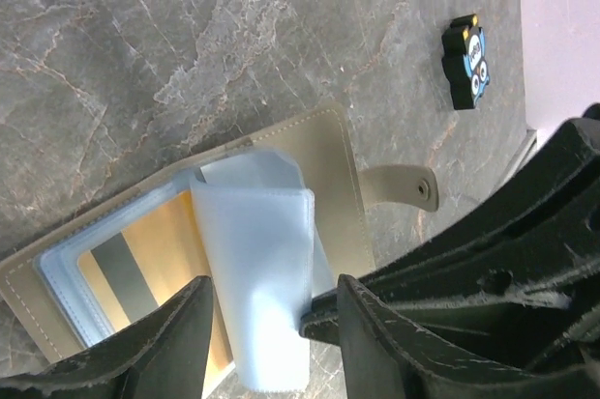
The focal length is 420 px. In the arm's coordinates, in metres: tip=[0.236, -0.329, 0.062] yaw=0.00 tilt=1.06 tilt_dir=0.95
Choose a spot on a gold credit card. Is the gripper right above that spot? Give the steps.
Gold credit card: pixel (147, 261)
Going straight down, the gripper lands at: (232, 277)
Gap right in the picture ≈ -0.026 m
Gap up in the picture ≈ 0.008 m
Picture right, in the arm's axes = (cos(yaw), sin(yaw)) = (cos(0.00), sin(0.00)) = (1.000, 0.000)
Picture up, in the arm's axes = (-sin(yaw), cos(yaw)) = (0.000, 1.000)
Move = gap right * picture right + gap up * picture up = -0.026 * (1.000, 0.000) + 0.008 * (0.000, 1.000) = (-0.026, 0.008) m
Goal = tip + move = (0.236, -0.329) + (-0.026, 0.008) = (0.210, -0.321) m
Distance to move = sqrt((-0.026)^2 + 0.008^2) = 0.027 m
Lined up (within 0.02 m)? 0.027 >= 0.02, so no
